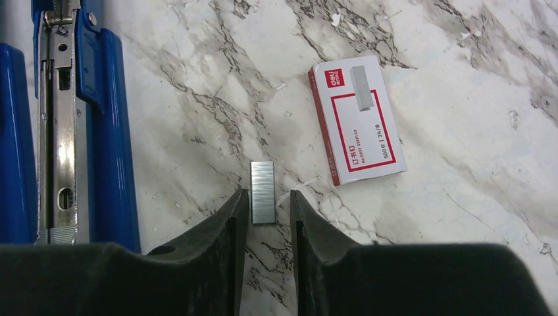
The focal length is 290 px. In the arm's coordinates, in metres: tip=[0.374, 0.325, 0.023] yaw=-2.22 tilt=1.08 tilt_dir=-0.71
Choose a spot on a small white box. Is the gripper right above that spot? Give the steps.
Small white box: pixel (356, 119)
Going straight down, the gripper lands at: (270, 196)
Error right in the image ≈ 0.047 m
Error up in the image ≈ 0.042 m
Image right, in the arm's axes = (cos(yaw), sin(yaw)) = (cos(-2.22), sin(-2.22)) = (-0.605, -0.797)
Image up, in the arm's axes = (-sin(yaw), cos(yaw)) = (0.797, -0.605)
Move = error right * image right + error up * image up = 0.047 * (-0.605, -0.797) + 0.042 * (0.797, -0.605) = (0.005, -0.063) m
New position = tip + move = (0.374, 0.325) + (0.005, -0.063) = (0.379, 0.262) m
Length of the move = sqrt(0.005^2 + (-0.063)^2) = 0.063 m
Lined up (within 0.02 m)? 0.063 >= 0.02, so no
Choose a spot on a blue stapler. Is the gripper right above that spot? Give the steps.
Blue stapler: pixel (108, 131)
Going straight down, the gripper lands at: (270, 196)
Error right in the image ≈ -0.082 m
Error up in the image ≈ 0.032 m
Image right, in the arm's axes = (cos(yaw), sin(yaw)) = (cos(-2.22), sin(-2.22)) = (-0.605, -0.797)
Image up, in the arm's axes = (-sin(yaw), cos(yaw)) = (0.797, -0.605)
Move = error right * image right + error up * image up = -0.082 * (-0.605, -0.797) + 0.032 * (0.797, -0.605) = (0.075, 0.046) m
New position = tip + move = (0.374, 0.325) + (0.075, 0.046) = (0.449, 0.371) m
Length of the move = sqrt(0.075^2 + 0.046^2) = 0.088 m
Lined up (within 0.02 m)? 0.088 >= 0.02, so no
